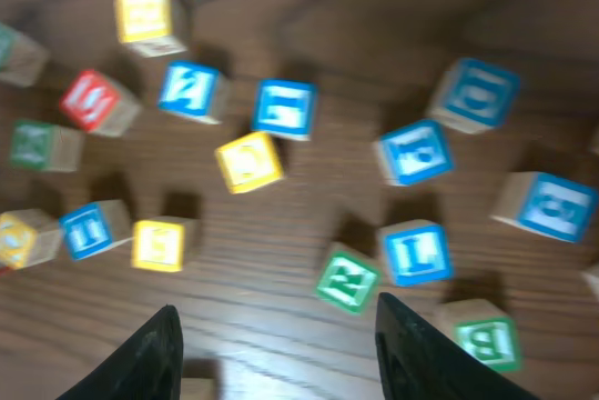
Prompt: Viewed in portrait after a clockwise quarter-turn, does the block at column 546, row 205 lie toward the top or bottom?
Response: Bottom

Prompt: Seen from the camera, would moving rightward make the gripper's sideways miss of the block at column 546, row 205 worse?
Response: No

